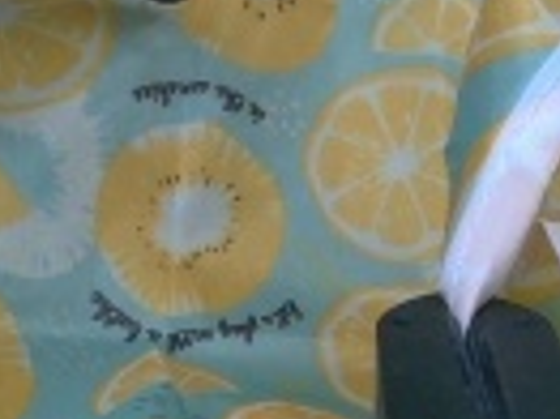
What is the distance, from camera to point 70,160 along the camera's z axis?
0.24 m

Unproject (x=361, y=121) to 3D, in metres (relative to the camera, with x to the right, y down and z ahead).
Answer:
(0.021, -0.022, 0.239)

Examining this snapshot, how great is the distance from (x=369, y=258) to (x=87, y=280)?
0.228ft

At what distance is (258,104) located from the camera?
0.24 meters

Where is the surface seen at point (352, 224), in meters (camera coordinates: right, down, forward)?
(0.019, 0.004, 0.234)

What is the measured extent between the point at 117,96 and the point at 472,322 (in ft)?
0.50

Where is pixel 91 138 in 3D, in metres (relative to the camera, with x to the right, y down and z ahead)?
(-0.046, -0.017, 0.243)

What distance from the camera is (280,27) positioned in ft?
0.81

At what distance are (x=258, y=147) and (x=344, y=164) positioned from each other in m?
0.02

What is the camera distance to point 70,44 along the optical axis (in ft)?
0.81

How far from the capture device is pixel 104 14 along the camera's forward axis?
24.8 cm

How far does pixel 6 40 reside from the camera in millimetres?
248

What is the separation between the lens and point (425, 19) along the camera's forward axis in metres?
0.24

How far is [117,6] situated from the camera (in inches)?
9.79

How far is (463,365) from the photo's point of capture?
96mm

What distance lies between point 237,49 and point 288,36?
0.01m
